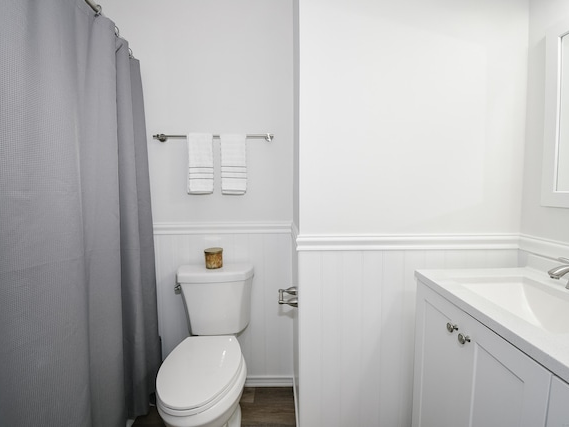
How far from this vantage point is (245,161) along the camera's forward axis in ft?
5.13

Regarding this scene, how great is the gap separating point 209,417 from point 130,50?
1809 millimetres

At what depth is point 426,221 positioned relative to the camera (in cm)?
120

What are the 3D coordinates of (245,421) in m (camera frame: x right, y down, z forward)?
(-0.21, 1.12, 1.45)

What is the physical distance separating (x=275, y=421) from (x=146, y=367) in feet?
2.49

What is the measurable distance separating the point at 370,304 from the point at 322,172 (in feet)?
2.03

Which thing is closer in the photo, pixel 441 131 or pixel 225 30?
pixel 441 131

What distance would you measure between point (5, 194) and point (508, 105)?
1.84m

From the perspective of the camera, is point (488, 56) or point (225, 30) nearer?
point (488, 56)

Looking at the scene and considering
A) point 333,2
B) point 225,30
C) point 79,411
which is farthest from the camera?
point 225,30

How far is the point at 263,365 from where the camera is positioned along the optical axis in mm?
1713

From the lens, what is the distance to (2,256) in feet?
2.38

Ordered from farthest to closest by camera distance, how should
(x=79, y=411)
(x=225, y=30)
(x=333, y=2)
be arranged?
(x=225, y=30), (x=333, y=2), (x=79, y=411)

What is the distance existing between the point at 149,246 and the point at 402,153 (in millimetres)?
1392

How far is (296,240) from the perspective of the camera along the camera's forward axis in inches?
46.2

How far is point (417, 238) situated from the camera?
3.91 ft

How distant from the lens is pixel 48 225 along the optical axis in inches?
33.2

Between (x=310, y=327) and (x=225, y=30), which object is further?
(x=225, y=30)

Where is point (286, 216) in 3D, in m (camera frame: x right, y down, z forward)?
(0.01, 0.02, 1.66)

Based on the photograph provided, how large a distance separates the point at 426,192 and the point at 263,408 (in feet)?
4.77

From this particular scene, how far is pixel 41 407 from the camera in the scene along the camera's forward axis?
0.81 m

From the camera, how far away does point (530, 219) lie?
117cm

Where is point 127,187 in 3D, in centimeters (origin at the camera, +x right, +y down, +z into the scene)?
(-77, -13, 129)
